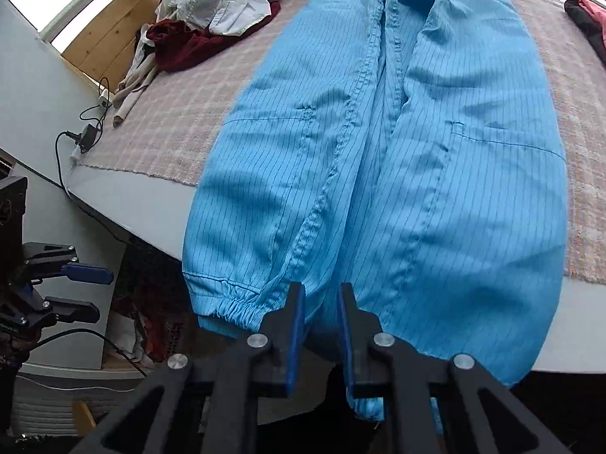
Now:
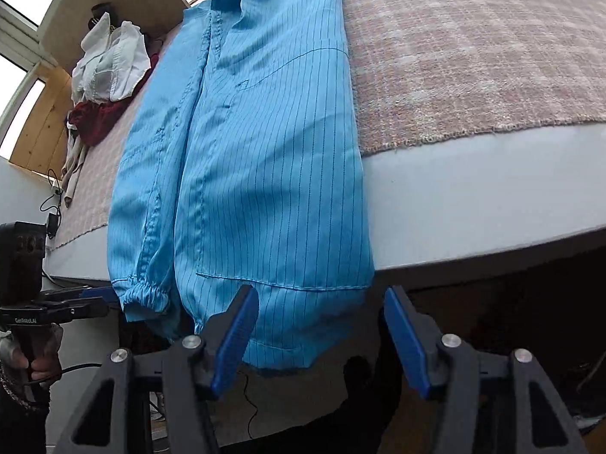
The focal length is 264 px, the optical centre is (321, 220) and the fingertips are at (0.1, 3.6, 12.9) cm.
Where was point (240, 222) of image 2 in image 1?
[458, 306]
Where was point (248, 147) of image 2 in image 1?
[490, 234]
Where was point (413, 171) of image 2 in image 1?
[574, 301]
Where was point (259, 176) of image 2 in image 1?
[501, 277]
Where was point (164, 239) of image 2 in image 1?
[315, 268]
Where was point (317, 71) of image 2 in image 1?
[558, 184]
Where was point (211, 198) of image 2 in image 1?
[428, 266]
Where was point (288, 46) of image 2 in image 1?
[516, 116]
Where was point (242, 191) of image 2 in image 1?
[476, 283]
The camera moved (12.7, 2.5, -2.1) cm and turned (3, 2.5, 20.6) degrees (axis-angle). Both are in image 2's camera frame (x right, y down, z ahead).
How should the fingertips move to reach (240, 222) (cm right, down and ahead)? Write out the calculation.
In image 1: (458, 306)
Lens distortion: too large to triangulate
Depth by eye ~ 14.2 cm
Right of the camera = (x - centre x) * depth / focal length = (240 - 321) * 14.2 / 264 = -4.4 cm
Down from the camera = (y - centre y) * depth / focal length = (222 - 220) * 14.2 / 264 = 0.1 cm
Offset = (right, down, depth) - fingertips = (-4.4, 0.1, 14.2) - (0.1, 3.6, 12.9) = (-4.5, -3.5, 1.3) cm
Would the fingertips close on that exact spot? no
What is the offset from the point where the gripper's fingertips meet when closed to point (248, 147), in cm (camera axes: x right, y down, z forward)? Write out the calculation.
In image 1: (490, 234)
Lens distortion: too large to triangulate
Depth by eye ~ 14.5 cm
Right of the camera ~ -4.2 cm
Down from the camera ~ -4.3 cm
Offset = (right, down, depth) - fingertips = (-4.2, -4.3, 14.5) - (0.1, 3.6, 12.9) = (-4.3, -7.9, 1.6) cm
Would the fingertips close on that exact spot? no
